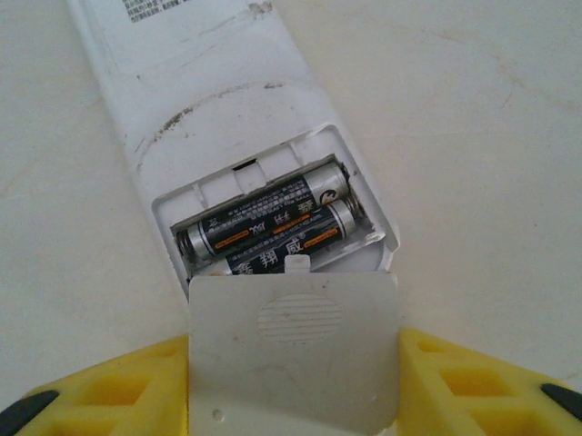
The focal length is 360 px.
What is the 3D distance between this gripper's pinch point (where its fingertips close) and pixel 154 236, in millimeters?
51

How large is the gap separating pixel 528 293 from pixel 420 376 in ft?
0.17

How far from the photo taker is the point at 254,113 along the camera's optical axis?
0.296 ft

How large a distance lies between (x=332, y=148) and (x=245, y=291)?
0.04 meters

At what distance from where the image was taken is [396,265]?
0.10 metres

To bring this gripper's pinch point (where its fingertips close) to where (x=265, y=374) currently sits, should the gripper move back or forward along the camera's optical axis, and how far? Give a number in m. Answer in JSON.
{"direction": "back", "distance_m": 0.017}

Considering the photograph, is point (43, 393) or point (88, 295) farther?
point (88, 295)

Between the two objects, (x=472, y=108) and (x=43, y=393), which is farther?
(x=472, y=108)

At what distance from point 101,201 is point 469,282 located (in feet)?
0.35

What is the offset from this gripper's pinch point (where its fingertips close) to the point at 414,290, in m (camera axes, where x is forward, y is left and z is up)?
(0.005, -0.032, 0.015)

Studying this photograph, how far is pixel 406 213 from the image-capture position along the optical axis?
0.339 feet

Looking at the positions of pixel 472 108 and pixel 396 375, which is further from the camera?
pixel 472 108

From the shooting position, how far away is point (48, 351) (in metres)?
0.10

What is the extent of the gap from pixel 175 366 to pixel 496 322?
0.08 m

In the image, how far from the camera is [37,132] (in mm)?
108

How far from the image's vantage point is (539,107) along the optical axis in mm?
111

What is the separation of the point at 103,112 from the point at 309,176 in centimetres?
7.0

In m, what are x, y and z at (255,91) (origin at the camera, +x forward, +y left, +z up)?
(0.092, 0.009, 0.033)

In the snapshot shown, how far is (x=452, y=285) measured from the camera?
9.9cm

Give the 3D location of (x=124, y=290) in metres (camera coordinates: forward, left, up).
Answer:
(0.099, 0.046, -0.020)

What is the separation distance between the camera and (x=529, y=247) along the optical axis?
3.99 inches

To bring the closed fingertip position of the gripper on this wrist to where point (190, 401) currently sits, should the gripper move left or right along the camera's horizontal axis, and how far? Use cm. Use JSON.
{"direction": "left", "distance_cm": 2.3}

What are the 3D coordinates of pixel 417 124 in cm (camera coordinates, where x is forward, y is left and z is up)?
(10.9, -3.9, 2.8)

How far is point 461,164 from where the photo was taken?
0.11 meters
